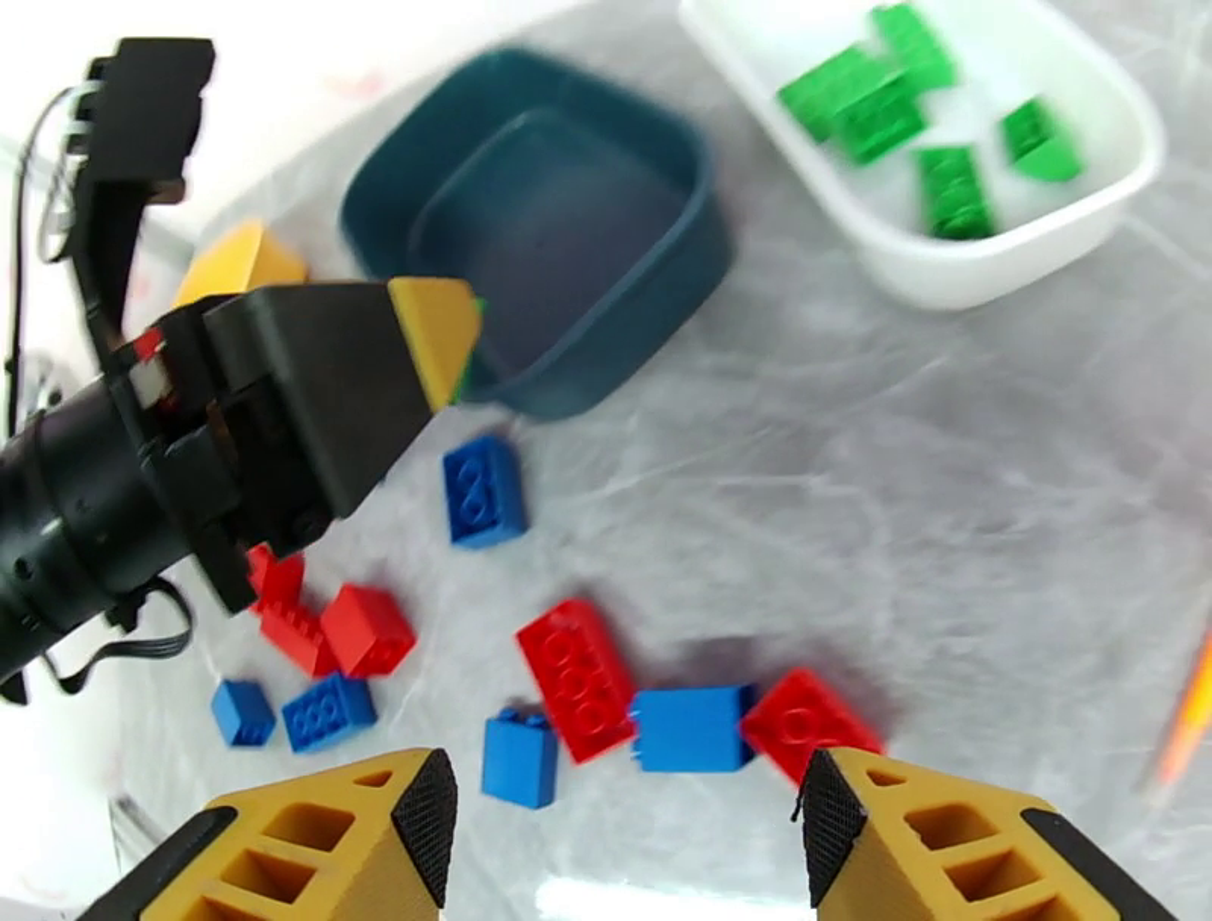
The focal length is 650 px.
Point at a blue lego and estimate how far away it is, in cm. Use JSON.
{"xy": [520, 746], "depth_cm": 25.8}
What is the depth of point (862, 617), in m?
0.228
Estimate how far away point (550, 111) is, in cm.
36.6
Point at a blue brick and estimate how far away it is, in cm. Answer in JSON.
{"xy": [485, 509], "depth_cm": 29.2}
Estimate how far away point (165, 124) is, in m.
0.107
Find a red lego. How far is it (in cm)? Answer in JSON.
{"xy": [570, 653], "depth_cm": 25.4}
